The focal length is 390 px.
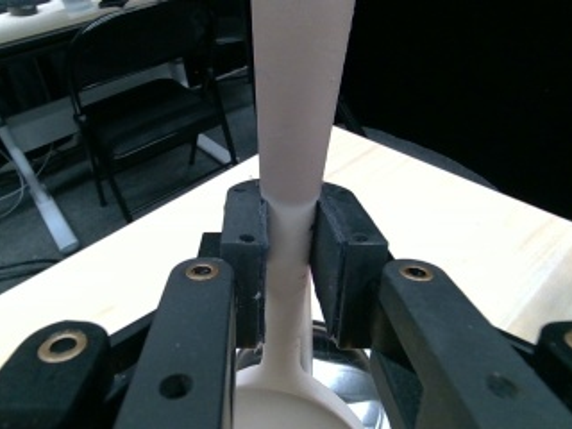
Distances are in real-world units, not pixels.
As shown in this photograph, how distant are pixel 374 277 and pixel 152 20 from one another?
114.9cm

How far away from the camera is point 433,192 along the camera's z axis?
54.0 cm

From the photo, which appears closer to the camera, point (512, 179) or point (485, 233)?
point (485, 233)

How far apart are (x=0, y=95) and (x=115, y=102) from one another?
501 mm

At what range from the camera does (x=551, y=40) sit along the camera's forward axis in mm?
889

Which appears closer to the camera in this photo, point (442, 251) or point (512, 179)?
point (442, 251)

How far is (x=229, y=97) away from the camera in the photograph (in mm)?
2406

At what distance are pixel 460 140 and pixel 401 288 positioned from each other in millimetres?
1257

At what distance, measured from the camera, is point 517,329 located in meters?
0.38

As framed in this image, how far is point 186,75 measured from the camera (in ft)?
5.79

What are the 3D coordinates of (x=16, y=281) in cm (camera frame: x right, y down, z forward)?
(-96.2, 24.0, 131.8)

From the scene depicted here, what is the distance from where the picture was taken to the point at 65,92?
1641 millimetres

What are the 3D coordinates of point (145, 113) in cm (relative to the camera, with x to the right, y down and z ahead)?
(-47.3, -34.0, 127.5)

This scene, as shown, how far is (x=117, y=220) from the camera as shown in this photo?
1.56 meters

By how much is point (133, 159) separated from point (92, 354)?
1.22 meters

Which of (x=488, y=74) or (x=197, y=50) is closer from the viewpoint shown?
(x=488, y=74)

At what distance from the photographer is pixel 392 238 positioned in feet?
1.56

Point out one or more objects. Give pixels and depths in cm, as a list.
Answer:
- spatula (294, 161): 8.7 cm
